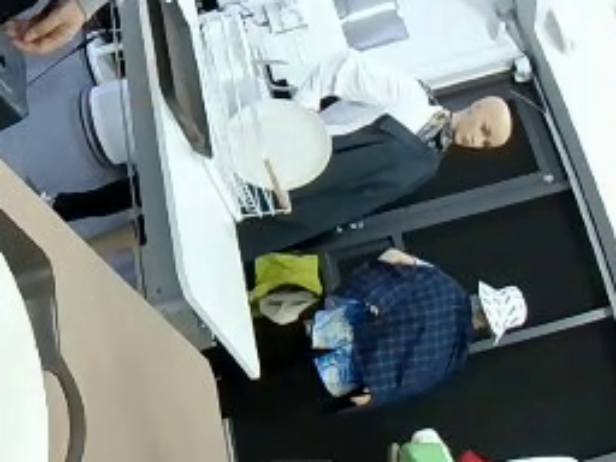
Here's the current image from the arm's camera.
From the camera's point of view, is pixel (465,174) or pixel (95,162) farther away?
pixel (465,174)
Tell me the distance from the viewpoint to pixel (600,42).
4.29 m
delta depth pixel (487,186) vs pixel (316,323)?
0.64 m
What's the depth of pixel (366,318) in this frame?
3.52 m
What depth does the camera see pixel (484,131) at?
3.33 m
